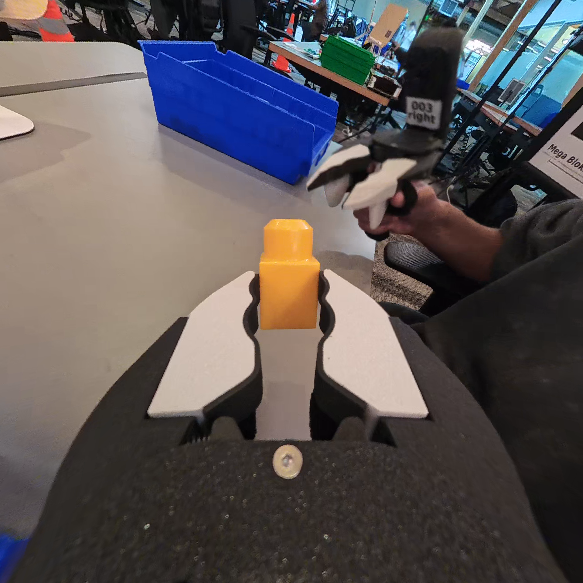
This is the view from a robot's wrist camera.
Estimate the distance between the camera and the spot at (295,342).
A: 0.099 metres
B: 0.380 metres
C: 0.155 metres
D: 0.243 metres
D
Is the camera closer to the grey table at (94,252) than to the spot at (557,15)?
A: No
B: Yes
B
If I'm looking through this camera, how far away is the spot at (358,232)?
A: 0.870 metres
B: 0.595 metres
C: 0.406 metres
C
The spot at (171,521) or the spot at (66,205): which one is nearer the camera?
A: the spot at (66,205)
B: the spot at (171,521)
B
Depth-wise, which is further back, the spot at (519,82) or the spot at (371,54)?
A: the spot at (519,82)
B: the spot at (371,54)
A
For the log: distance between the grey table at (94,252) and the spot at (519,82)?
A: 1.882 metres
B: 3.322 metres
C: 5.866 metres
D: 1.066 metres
C
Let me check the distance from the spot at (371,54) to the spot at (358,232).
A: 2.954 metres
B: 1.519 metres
B
